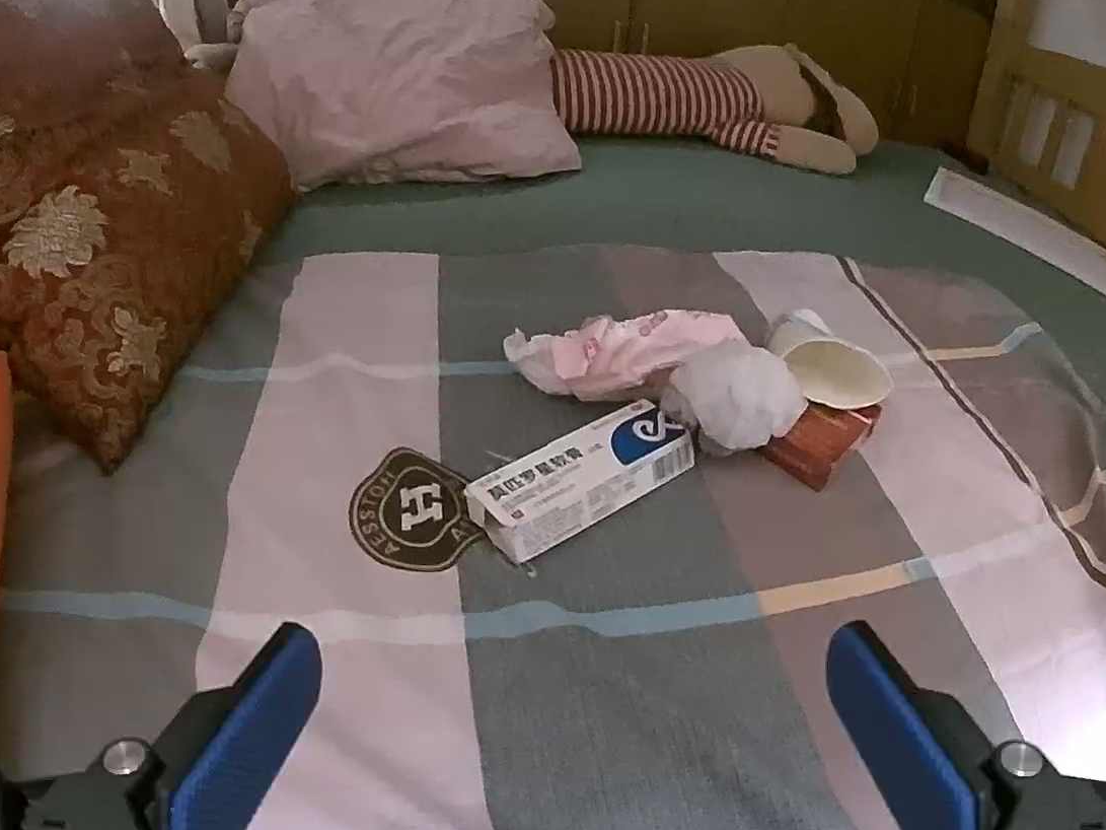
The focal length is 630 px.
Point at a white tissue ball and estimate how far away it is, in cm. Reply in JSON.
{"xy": [734, 401], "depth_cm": 33.7}
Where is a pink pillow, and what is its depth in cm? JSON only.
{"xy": [404, 86], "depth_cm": 67.8}
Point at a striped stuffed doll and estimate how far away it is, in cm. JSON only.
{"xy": [698, 96], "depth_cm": 91.6}
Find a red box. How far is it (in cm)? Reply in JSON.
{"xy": [820, 441], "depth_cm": 36.8}
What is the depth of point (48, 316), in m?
0.285
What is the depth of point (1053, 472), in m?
0.401
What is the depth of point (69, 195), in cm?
29.1
